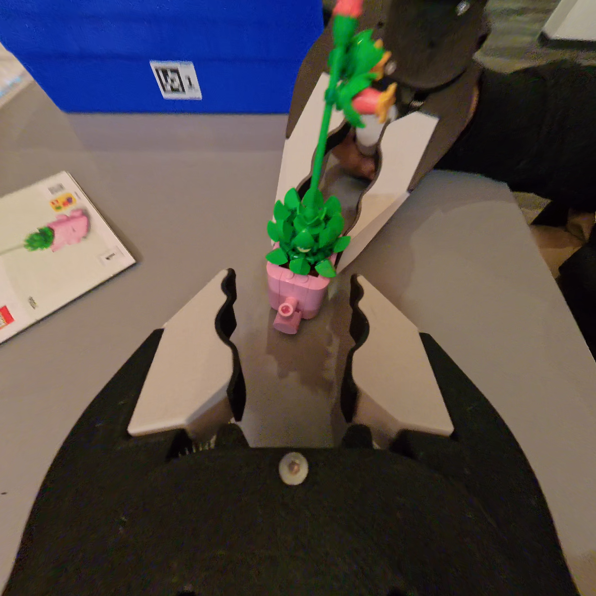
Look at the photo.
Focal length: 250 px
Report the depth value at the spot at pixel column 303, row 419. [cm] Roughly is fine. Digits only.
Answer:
15
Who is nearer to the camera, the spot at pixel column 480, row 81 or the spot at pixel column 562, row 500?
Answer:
spot at pixel column 562, row 500
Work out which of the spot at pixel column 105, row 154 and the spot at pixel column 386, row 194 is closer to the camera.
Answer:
spot at pixel column 386, row 194
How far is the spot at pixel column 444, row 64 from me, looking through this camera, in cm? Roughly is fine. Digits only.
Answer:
13
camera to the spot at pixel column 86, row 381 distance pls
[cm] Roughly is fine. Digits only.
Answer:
15
